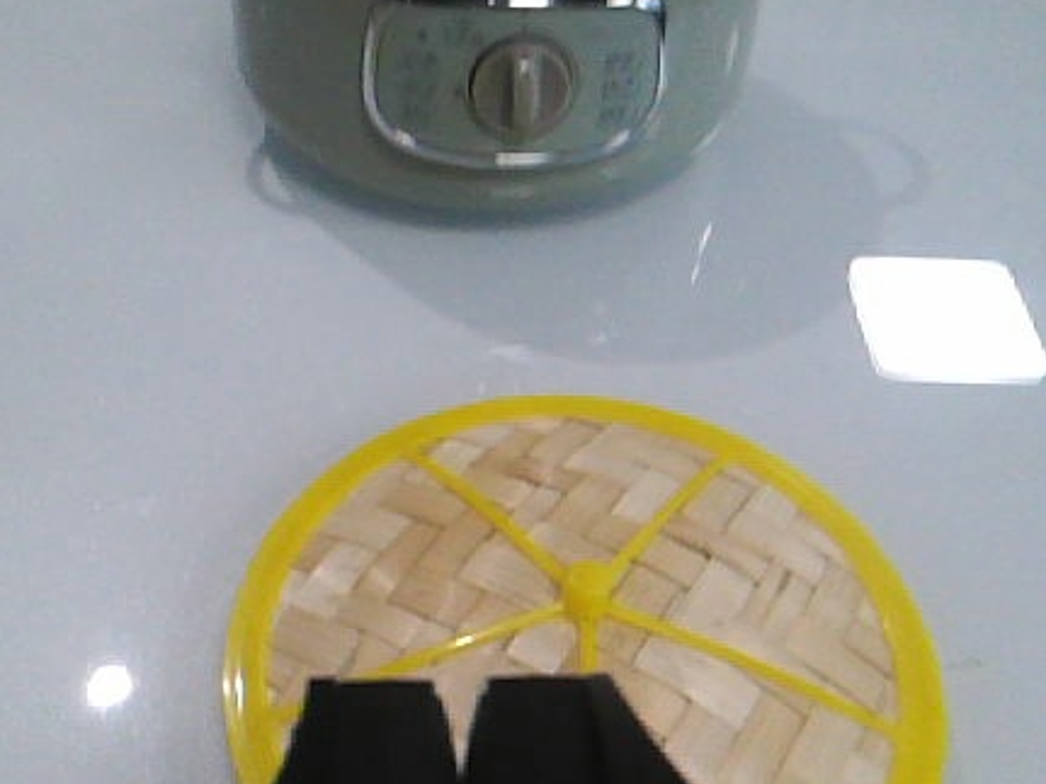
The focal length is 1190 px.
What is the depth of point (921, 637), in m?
0.38
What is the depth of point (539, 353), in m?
0.49
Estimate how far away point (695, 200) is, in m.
0.56
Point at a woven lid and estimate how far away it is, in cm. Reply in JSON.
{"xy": [535, 535], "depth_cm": 37.6}
